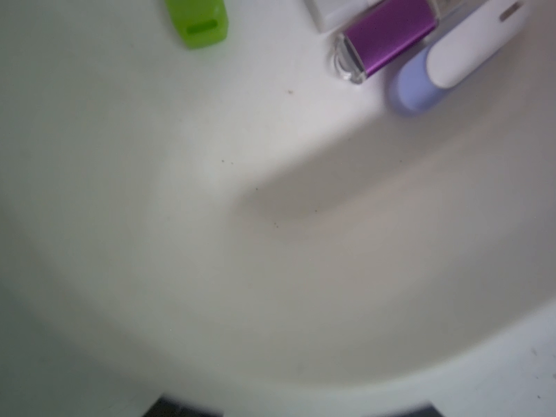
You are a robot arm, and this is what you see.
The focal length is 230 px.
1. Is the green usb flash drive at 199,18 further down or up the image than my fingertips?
Up.
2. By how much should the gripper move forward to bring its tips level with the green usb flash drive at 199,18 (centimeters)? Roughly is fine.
3 cm.
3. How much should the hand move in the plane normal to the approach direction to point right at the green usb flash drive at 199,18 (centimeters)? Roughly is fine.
3 cm left; 10 cm up.
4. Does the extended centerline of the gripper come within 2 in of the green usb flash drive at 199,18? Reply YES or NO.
NO.
